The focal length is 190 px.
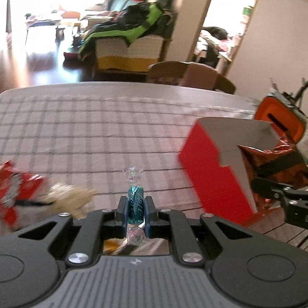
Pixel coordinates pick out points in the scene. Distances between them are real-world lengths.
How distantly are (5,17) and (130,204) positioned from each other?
4793 mm

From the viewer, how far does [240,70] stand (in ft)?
3.75

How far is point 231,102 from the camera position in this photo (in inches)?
28.10

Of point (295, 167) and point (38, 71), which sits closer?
point (295, 167)

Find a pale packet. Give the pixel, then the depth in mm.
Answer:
[75, 197], 264 mm

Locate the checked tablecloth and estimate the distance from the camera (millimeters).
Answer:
[85, 127], 420 millimeters

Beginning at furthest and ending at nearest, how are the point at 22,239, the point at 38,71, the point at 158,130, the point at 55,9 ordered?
the point at 55,9 → the point at 38,71 → the point at 158,130 → the point at 22,239

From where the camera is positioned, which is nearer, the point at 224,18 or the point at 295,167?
the point at 295,167

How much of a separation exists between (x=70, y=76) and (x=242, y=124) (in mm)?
2117

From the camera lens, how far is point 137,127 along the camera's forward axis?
1.521 feet

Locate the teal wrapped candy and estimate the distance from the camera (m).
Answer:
(135,207), 0.129 m

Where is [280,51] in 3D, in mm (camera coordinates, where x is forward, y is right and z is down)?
(823, 746, -580)

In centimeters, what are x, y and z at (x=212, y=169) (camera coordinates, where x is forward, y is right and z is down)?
(32.6, 10.2, 2.7)

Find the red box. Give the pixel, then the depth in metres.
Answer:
(212, 173), 0.325 metres

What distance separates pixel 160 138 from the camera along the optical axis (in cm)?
45.8

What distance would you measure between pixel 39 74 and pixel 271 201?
2509 mm

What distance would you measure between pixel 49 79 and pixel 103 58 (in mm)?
720

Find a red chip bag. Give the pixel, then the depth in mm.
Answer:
(10, 189), 241 mm

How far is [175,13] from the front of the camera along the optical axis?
1689 millimetres

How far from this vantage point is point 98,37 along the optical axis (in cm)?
149.9

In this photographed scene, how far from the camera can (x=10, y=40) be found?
253.4cm

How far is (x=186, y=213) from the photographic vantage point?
0.34 meters
